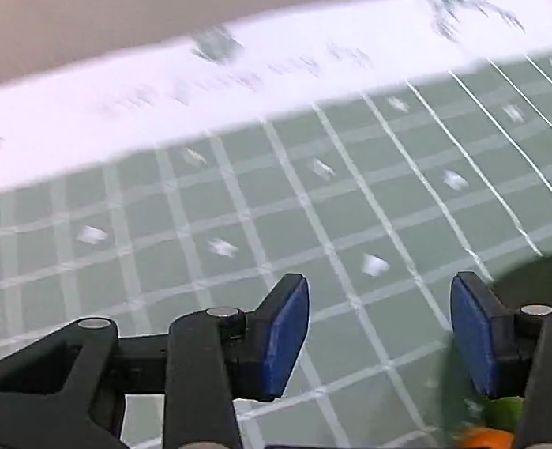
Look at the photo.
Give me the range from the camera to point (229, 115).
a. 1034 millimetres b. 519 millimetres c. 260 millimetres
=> b
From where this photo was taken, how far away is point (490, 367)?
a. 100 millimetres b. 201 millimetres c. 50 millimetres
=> a
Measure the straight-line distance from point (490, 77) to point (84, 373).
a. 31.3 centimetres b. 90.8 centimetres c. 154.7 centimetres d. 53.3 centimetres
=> d
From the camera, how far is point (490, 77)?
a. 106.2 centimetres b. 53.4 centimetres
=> b
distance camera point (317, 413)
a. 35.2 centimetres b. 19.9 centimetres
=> a
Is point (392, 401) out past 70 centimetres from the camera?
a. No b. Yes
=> a
